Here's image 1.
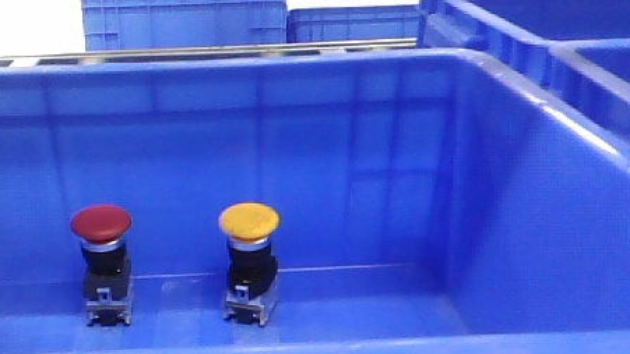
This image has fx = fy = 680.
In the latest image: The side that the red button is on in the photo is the left.
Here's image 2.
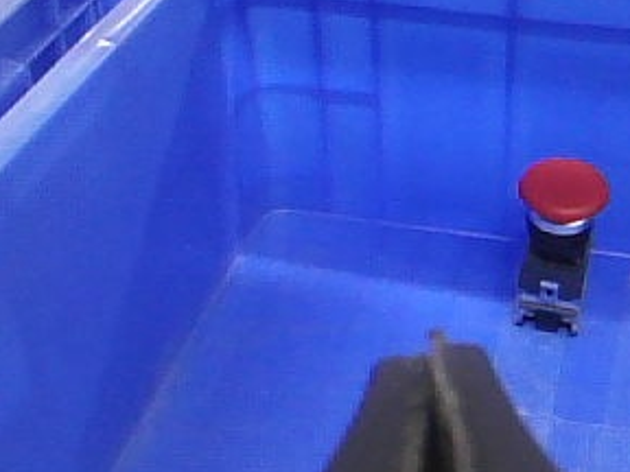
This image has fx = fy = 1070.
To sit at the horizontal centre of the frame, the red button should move left.
